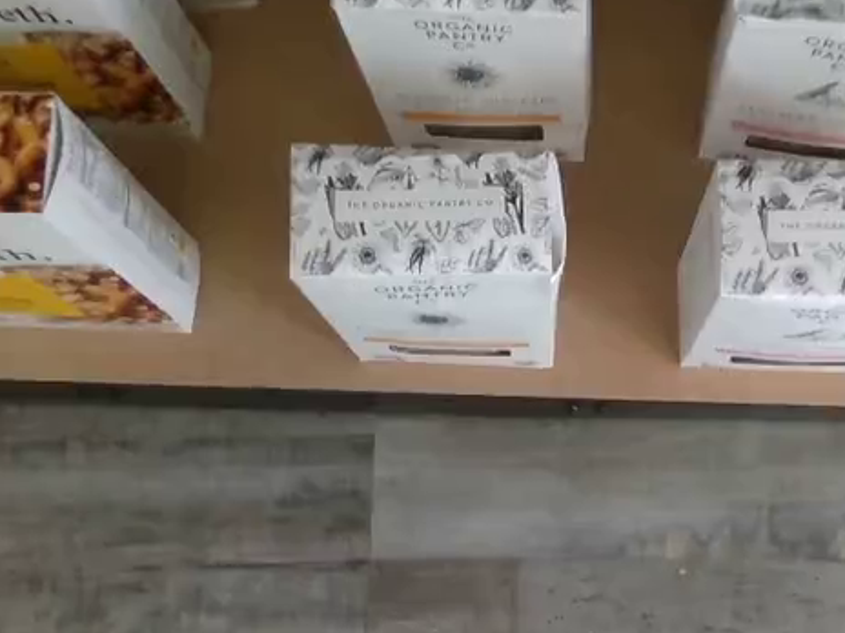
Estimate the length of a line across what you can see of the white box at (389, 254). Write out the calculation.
Real size ≈ 12.2 cm
Opposite edges: (292, 251), (563, 261)
Size in the image = √((563 - 292)² + (261 - 251)²) = 271 px
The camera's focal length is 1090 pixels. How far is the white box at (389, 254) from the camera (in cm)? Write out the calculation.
Depth = focal length × real size / size in the image = 1090 × 12.2 / 271 = 49.1 cm
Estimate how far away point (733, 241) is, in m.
0.496
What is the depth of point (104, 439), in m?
0.736
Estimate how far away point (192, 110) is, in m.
0.677
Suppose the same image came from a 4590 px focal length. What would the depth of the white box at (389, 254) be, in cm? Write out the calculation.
Depth = focal length × real size / size in the image = 4590 × 12.2 / 271 = 206.6 cm
